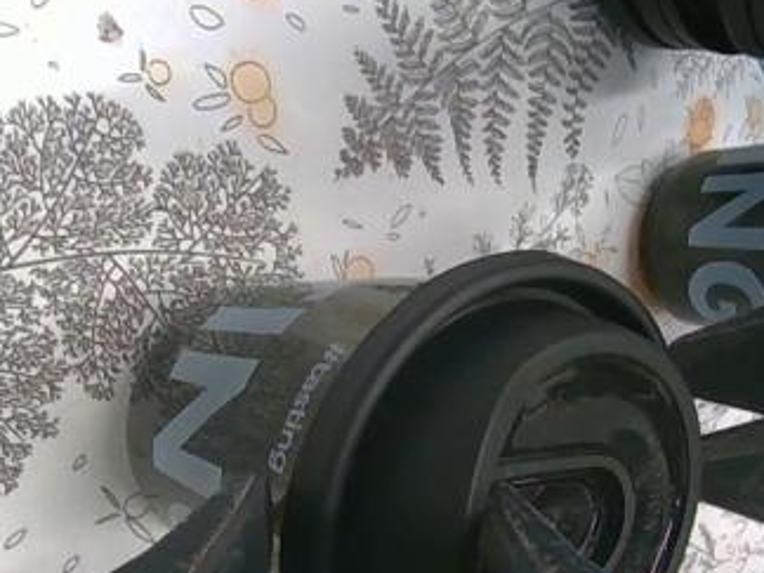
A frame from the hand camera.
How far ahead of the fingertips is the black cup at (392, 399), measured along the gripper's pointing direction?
Close to 0.7 centimetres.

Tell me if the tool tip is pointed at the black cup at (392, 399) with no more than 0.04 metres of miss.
yep

